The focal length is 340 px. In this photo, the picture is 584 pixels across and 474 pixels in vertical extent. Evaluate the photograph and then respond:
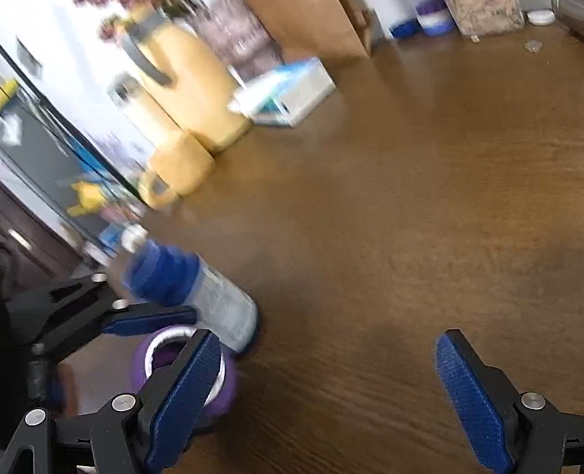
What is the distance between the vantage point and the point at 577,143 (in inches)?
6.97

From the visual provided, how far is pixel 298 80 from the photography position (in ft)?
1.488

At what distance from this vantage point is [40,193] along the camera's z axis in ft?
7.005

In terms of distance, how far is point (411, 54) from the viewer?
415mm

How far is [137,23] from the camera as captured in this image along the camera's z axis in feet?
1.495

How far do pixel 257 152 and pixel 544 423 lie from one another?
1.558 ft

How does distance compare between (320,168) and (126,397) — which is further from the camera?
(320,168)

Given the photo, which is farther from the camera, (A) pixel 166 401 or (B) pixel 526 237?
(B) pixel 526 237

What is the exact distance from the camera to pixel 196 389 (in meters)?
0.093

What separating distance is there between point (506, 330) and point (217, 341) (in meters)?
0.141

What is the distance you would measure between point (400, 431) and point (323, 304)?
107mm

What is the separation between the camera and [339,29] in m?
0.492

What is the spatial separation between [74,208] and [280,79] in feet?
8.272

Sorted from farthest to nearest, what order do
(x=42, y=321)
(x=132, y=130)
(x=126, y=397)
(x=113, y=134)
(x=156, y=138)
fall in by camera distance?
(x=113, y=134) > (x=132, y=130) > (x=156, y=138) > (x=42, y=321) > (x=126, y=397)

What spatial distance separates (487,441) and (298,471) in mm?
143

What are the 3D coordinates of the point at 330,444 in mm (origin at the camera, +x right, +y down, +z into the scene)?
(19, 118, 167)

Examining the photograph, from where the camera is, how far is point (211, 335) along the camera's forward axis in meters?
0.112

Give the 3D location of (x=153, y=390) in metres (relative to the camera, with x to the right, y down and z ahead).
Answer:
(-0.038, 0.041, 0.080)

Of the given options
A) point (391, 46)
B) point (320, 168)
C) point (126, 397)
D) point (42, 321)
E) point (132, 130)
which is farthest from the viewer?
point (132, 130)

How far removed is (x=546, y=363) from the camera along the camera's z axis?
12.3cm

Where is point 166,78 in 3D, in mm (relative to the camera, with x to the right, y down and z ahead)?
(-213, -260, 496)

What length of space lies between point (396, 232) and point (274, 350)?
0.123 m

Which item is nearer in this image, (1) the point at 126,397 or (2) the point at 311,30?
(1) the point at 126,397
